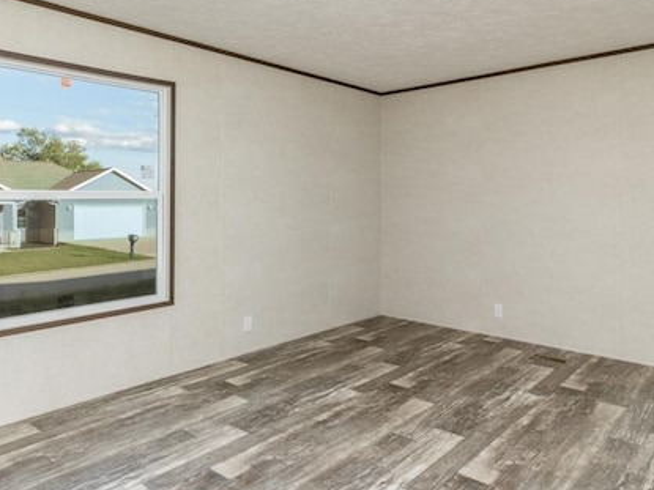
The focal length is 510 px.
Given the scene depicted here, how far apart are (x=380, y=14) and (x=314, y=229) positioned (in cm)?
227

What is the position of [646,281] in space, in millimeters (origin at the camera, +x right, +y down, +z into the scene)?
(2515, 287, 3845)

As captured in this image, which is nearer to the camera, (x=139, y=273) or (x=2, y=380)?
(x=2, y=380)

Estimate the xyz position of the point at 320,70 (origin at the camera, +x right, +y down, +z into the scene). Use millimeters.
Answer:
(-50, -1599, 4628)

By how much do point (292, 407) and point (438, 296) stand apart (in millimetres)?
2402

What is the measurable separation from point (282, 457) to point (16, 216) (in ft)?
6.97

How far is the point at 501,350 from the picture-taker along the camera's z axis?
4390 mm

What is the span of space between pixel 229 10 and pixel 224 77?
95 centimetres

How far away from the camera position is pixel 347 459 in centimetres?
268

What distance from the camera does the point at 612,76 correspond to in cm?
389

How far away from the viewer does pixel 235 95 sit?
4.23 meters

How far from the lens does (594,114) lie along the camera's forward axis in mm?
4023

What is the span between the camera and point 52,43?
327cm

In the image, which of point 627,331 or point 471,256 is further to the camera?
point 471,256

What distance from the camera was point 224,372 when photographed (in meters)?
4.02

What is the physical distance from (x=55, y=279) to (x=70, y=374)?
604 millimetres

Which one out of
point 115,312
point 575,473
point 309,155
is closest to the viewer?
point 575,473

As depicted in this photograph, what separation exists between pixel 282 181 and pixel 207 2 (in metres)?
1.82

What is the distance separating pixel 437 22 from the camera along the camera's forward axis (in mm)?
3342

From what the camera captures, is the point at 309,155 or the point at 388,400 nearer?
the point at 388,400

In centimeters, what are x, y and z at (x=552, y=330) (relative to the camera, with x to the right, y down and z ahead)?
(199, 75, 443)

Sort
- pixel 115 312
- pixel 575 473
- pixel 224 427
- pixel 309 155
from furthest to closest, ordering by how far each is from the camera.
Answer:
1. pixel 309 155
2. pixel 115 312
3. pixel 224 427
4. pixel 575 473

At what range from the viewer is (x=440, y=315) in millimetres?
5261
